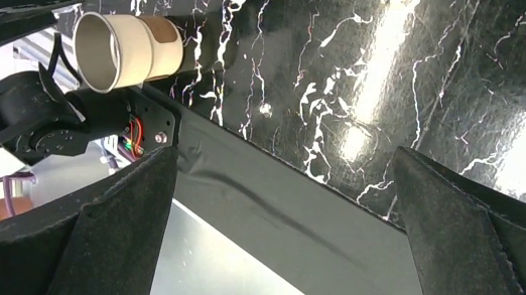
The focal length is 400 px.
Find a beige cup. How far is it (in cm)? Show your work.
Position in the image: (121, 50)
Edge pixels: (74, 52), (182, 52)
Span in the image = 182 - 74 = 108 px
Physical span ≈ 10.7 cm
Depth = focal length × physical span / span in the image = 400 × 10.7 / 108 = 39.6 cm
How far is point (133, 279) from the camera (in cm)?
10.8
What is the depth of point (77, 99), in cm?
43.7
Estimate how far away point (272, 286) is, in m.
0.41
